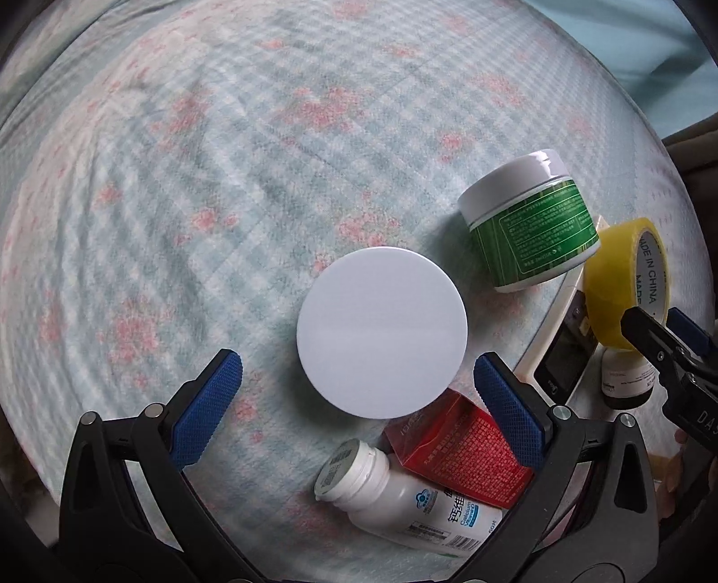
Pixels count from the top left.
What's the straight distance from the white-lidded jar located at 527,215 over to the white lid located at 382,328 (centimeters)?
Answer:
7.9 cm
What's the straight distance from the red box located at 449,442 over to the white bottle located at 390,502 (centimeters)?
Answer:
3.9 cm
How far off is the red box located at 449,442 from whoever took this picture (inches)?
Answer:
4.0 in
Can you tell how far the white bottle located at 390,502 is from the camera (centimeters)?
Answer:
9.2 cm
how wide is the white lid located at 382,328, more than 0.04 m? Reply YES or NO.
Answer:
YES
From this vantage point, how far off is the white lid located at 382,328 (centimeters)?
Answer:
10.1 cm
